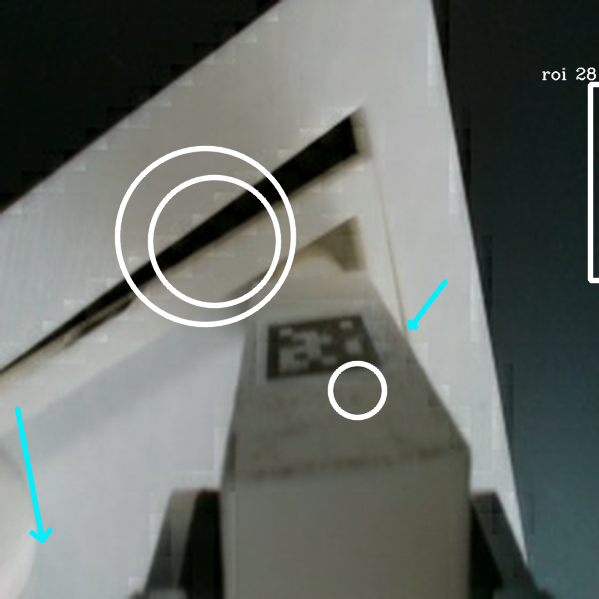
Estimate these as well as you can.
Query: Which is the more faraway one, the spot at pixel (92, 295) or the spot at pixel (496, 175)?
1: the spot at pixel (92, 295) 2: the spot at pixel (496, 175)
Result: 2
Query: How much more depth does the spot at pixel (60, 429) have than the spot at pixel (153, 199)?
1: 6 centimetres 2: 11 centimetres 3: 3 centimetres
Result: 3
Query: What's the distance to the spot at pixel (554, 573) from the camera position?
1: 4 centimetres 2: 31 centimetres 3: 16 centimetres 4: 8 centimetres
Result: 3
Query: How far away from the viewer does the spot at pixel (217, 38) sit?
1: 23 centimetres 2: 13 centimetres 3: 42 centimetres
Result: 2
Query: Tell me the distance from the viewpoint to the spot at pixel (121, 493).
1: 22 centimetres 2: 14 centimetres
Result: 2
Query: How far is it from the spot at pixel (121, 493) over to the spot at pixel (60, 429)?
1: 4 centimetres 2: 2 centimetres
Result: 2
